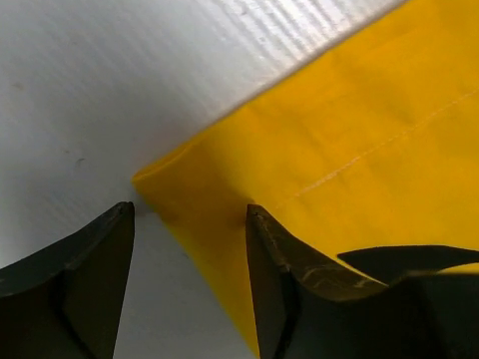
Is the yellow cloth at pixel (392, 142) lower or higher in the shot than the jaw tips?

Higher

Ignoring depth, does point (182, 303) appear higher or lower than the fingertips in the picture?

Lower

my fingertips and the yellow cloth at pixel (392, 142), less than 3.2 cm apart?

No

